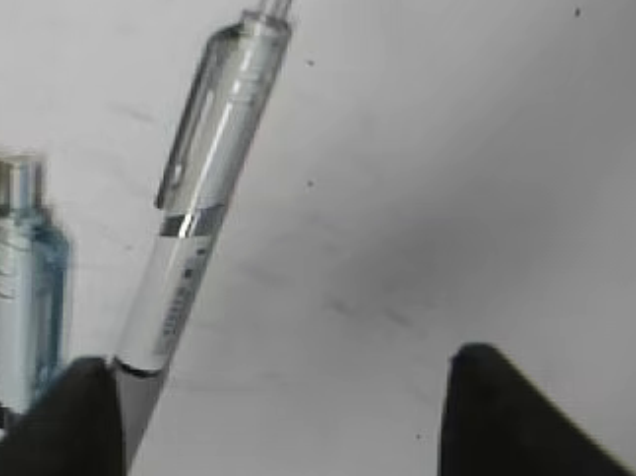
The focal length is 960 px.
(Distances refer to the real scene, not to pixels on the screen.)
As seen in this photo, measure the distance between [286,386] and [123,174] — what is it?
6.2cm

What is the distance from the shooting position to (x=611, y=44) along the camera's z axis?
0.689 ft

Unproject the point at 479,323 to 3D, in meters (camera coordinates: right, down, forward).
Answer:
(0.037, 0.020, 0.222)

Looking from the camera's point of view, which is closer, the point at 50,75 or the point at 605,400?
the point at 50,75

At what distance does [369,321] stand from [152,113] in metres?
0.068

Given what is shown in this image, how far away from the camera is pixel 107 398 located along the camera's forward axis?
10.9 cm

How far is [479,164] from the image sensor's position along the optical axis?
21.4cm

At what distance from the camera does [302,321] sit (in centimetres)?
22.1

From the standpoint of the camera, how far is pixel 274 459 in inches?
8.99

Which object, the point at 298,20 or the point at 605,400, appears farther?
the point at 605,400

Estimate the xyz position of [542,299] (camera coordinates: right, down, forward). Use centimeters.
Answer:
(5.1, 1.4, 22.2)

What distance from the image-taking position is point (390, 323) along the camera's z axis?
222mm

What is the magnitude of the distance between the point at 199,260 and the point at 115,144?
0.104 ft

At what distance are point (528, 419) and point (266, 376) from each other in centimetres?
12.9

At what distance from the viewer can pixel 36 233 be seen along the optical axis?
20.8 cm

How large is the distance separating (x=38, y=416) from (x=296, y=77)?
124mm

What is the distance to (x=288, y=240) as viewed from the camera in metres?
0.217

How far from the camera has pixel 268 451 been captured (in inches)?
8.96

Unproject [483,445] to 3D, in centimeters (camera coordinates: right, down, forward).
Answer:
(1.7, 2.1, 10.1)

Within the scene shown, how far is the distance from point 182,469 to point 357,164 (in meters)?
0.083
